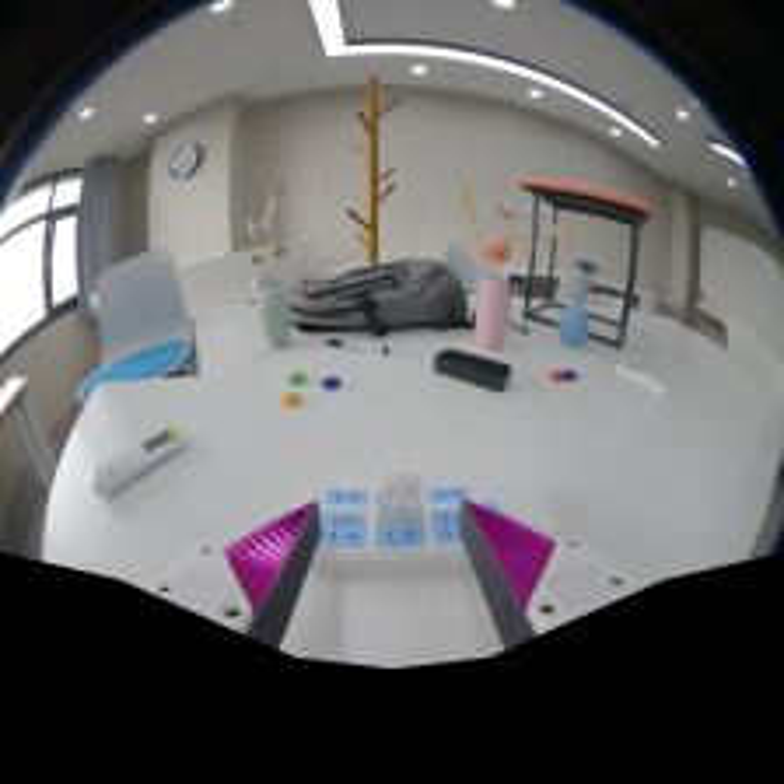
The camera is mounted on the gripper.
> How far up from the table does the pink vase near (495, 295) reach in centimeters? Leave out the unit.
14.8
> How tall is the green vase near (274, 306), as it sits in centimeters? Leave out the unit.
13.6
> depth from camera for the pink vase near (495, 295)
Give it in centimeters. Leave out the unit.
60.4
